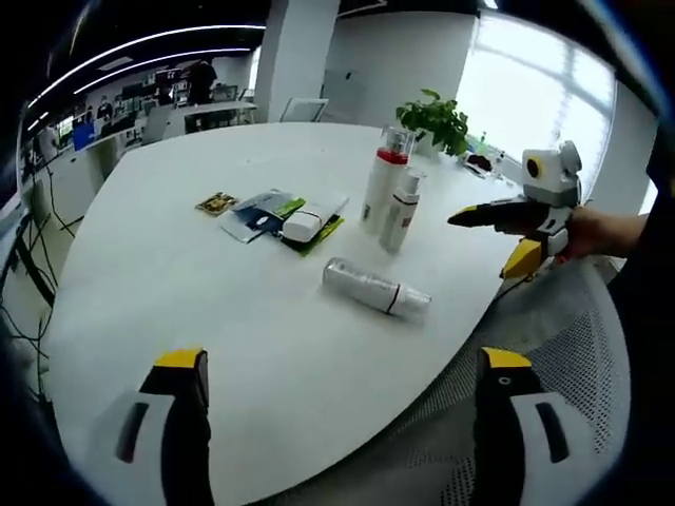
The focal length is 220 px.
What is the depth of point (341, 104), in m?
2.996
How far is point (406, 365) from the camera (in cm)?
19.7
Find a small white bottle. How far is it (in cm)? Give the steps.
Location: (404, 199)
Endpoints: (388, 207), (412, 216)
Size in the image = √((412 − 388)² + (216 − 207)²) = 26 px
Actual size ≈ 3.4 cm
Distance from the camera = focal length × actual size / size in the image = 220 × 3.4 / 26 = 28.8 cm
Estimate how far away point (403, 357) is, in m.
0.202
